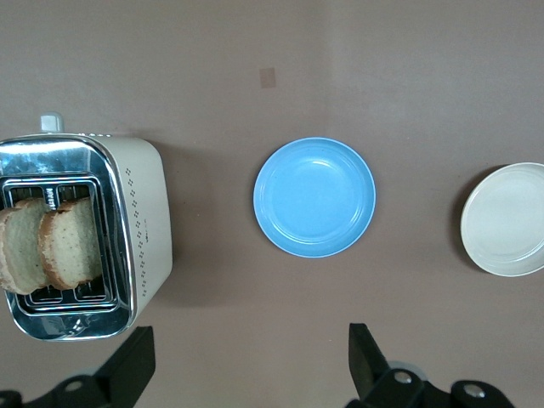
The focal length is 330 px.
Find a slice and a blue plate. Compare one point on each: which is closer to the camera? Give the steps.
Slice: at (66, 235), depth: about 35.8 cm
Blue plate: at (314, 195), depth: about 55.1 cm
Comparison: 35.8 < 55.1
Answer: slice
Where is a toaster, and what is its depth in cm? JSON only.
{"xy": [53, 165], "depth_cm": 35.9}
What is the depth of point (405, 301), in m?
0.598
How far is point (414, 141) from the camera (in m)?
0.543
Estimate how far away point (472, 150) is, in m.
0.548
